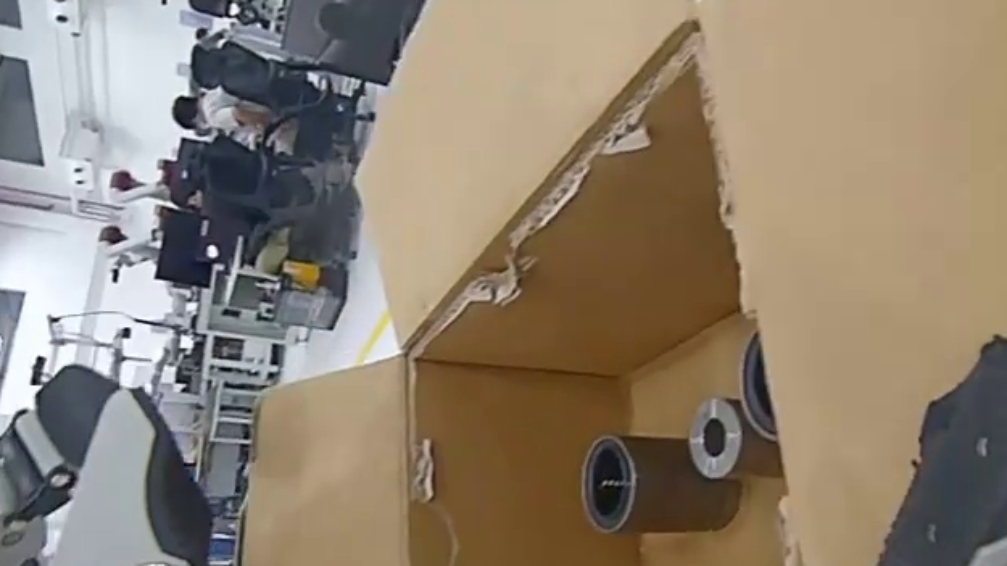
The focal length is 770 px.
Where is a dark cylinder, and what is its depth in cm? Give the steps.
Position in the image: (634, 482)
Opposite edges: (584, 484), (737, 484)
Span in pixels = 737 − 584 = 153 px
Real span ≈ 8.2 cm
Depth = focal length × real span / span in pixels = 770 × 8.2 / 153 = 41.3 cm
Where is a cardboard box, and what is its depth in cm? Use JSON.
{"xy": [999, 68], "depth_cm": 12.5}
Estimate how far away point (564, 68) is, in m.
0.279
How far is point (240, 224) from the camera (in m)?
4.238
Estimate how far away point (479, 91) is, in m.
0.335
